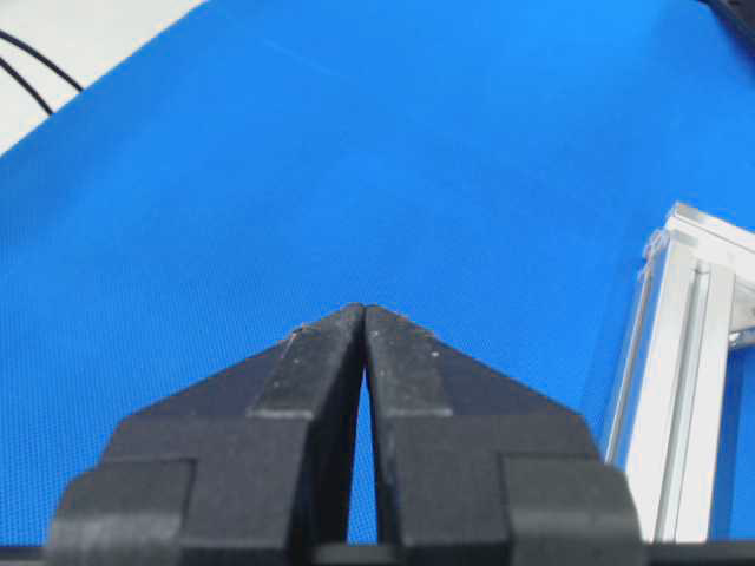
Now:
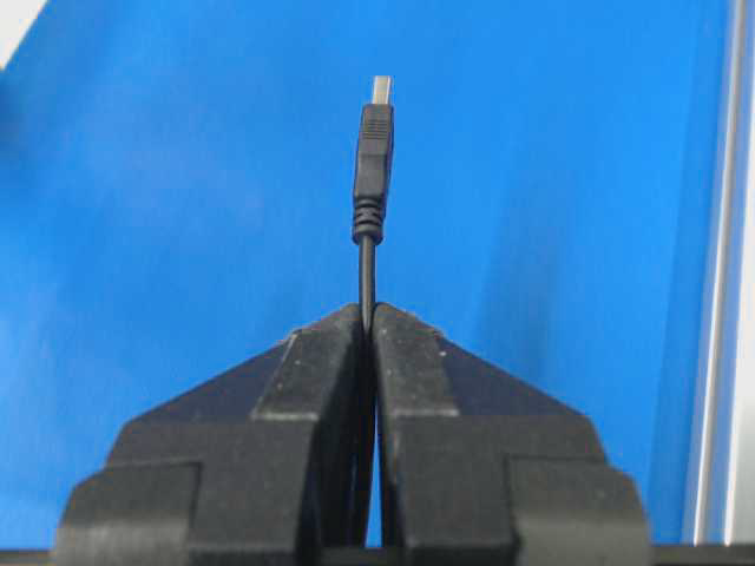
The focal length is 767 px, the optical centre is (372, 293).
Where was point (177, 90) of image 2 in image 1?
[133, 234]
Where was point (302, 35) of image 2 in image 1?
[263, 218]
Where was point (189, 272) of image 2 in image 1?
[90, 409]
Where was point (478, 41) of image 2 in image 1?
[418, 265]
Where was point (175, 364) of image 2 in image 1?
[46, 499]
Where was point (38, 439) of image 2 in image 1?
out of view
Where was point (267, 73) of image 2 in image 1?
[221, 242]
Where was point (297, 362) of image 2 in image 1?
on the gripper
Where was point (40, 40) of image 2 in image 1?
[17, 155]
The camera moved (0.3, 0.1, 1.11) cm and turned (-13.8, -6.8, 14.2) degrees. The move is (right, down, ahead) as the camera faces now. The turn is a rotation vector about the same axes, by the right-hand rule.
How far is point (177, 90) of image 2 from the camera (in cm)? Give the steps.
Same point in image 1: (133, 234)
Lens distortion: small
Corrected for the turn = (133, 234) rotated by (13.8, 6.8, -14.2) degrees = (192, 99)
Parallax in x = 192 - 177 = 15 px
Pixels from centre = 192 - 372 = -180 px
Depth = (focal length · move right - pixels from centre · move ahead) / parallax = (767 · 0.3 - (-180) · 1.11) / 15 = (230.1 - (-199.8)) / 15 = 429.9 / 15 = 28.7 cm
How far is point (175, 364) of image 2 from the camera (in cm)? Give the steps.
Same point in image 1: (46, 499)
Lens distortion: small
Corrected for the turn = (46, 499) rotated by (13.8, 6.8, -14.2) degrees = (193, 363)
Parallax in x = 193 - 175 = 18 px
Pixels from centre = 193 - 372 = -179 px
Depth = (focal length · move right - pixels from centre · move ahead) / parallax = (767 · 0.3 - (-179) · 1.11) / 18 = (230.1 - (-198.69)) / 18 = 428.79 / 18 = 23.8 cm
